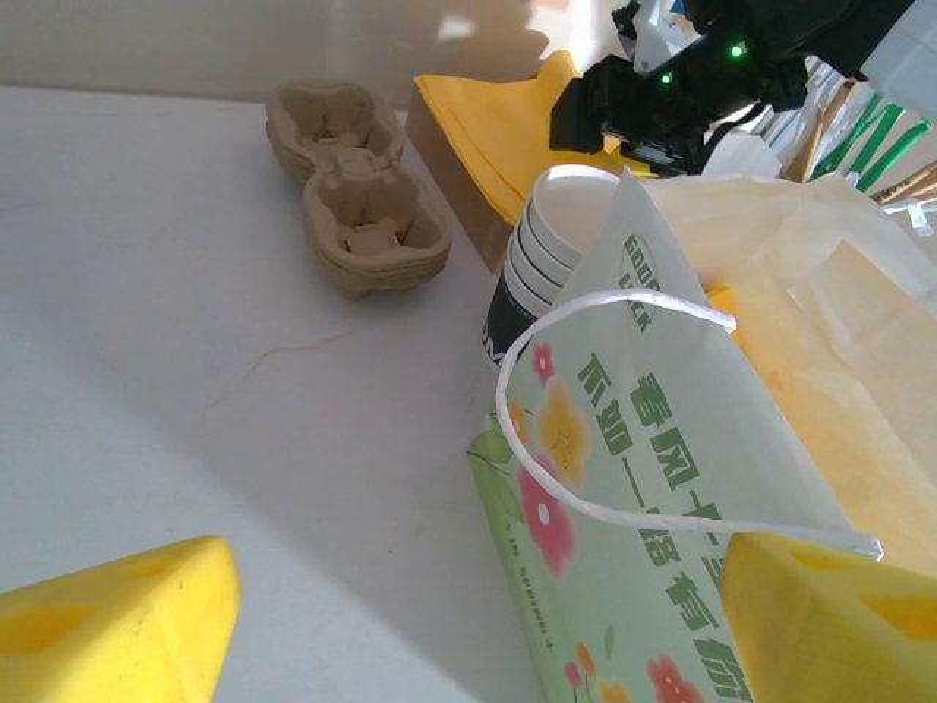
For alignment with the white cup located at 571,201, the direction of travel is right.
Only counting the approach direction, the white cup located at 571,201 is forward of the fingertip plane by 30 centimeters.
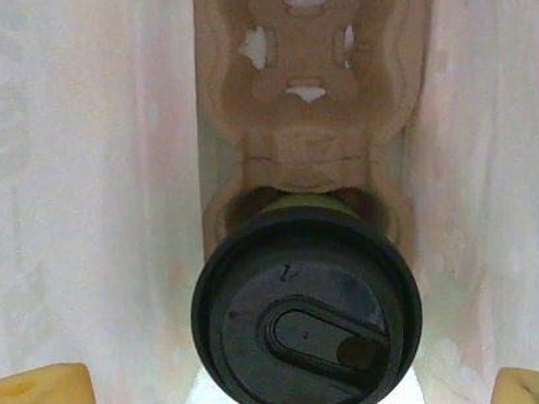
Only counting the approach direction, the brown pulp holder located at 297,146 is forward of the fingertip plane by 17 centimeters.
